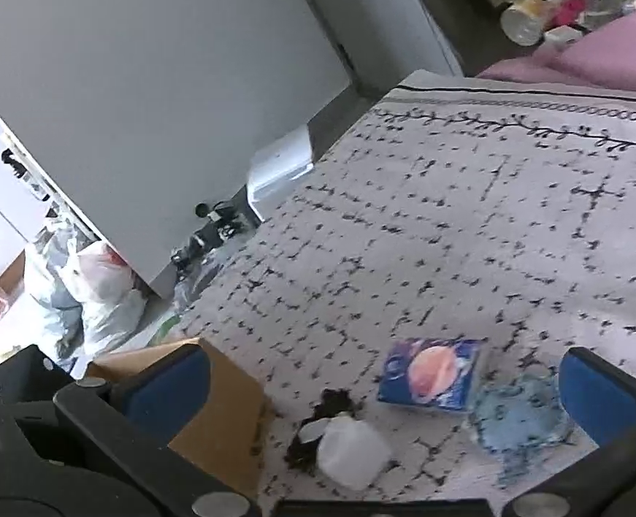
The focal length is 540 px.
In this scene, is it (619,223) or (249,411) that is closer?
(619,223)

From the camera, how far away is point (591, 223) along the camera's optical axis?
38.0 centimetres

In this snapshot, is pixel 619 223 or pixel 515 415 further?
pixel 619 223

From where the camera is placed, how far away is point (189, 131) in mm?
1478

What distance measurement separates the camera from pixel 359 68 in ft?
5.485

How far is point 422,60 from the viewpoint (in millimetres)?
1422

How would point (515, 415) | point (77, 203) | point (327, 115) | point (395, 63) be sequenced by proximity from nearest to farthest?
point (515, 415) → point (77, 203) → point (395, 63) → point (327, 115)

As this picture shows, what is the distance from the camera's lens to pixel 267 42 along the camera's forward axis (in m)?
1.530

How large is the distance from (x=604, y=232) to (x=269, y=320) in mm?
311

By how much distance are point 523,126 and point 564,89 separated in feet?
0.268

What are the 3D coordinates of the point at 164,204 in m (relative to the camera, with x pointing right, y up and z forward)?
(-0.437, 0.149, 1.504)

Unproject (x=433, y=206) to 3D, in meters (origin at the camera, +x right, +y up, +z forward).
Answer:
(0.106, 0.048, 0.494)

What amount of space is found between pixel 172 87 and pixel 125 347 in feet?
2.438

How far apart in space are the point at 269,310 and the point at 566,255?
283mm

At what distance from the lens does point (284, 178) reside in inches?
55.39

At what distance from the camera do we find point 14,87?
3.832ft

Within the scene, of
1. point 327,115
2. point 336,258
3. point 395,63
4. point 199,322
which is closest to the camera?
point 336,258

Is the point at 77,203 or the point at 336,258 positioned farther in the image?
the point at 77,203

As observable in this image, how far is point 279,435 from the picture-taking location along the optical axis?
16.81 inches

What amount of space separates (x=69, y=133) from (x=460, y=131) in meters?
1.114

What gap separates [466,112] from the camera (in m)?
0.549

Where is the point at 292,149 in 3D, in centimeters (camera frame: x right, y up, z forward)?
(-7.1, 29.3, 145.6)

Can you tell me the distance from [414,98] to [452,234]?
255mm
